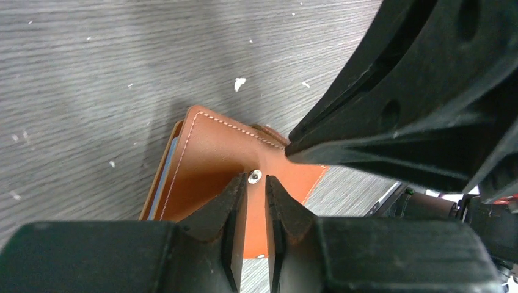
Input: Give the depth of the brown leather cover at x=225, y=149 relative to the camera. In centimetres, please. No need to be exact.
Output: around 13 centimeters
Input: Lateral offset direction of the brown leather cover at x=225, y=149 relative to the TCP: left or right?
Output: left
